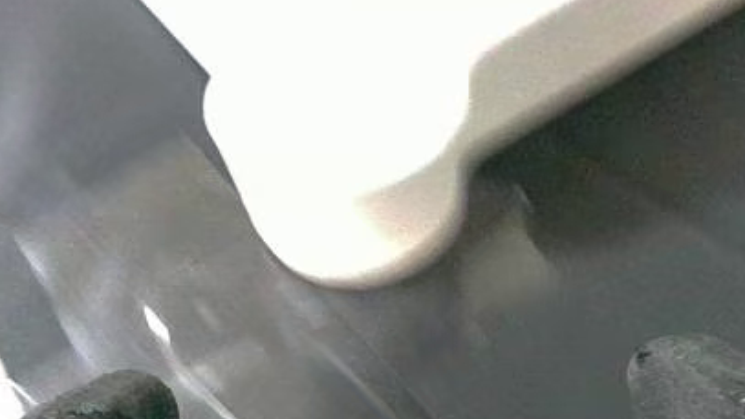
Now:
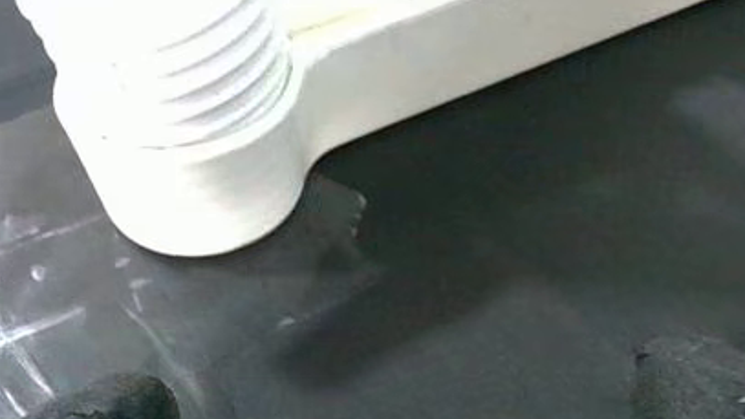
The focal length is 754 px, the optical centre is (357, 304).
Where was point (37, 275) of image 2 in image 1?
[203, 312]
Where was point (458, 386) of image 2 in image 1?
hidden
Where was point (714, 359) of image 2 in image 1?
on the gripper
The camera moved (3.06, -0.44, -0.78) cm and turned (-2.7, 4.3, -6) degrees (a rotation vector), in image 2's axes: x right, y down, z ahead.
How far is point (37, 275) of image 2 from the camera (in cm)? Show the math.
In image 1: (203, 312)
Lens distortion: small
Without the rotation = (203, 312) rotated by (2.7, -4.3, 6) degrees = (145, 257)
Disparity in x = 145 − 37 = 108 px
Pixels from centre = 145 − 357 = -212 px
Depth = (focal length × move right − pixels from centre × move ahead) / disparity = (754 × 3.06 − (-212) × (-0.78)) / 108 = (2307.24 − 165.36) / 108 = 2141.88 / 108 = 19.8 cm
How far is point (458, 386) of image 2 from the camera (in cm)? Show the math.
In image 1: hidden, so can't triangulate
Depth by eye ≈ 17.4 cm
